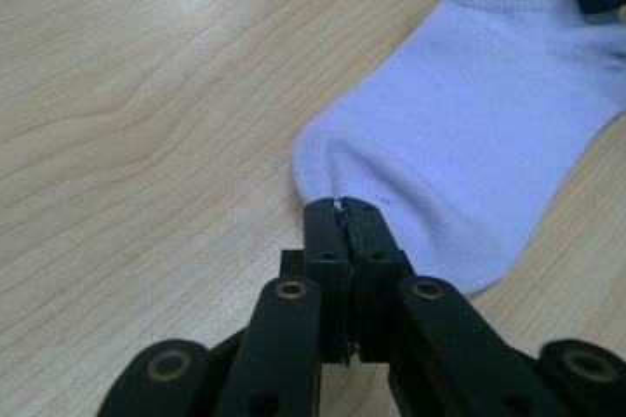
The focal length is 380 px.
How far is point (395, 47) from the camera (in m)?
0.16
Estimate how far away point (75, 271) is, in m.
0.11
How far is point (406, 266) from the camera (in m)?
0.08
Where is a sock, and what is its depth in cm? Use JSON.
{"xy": [451, 139], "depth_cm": 12.7}
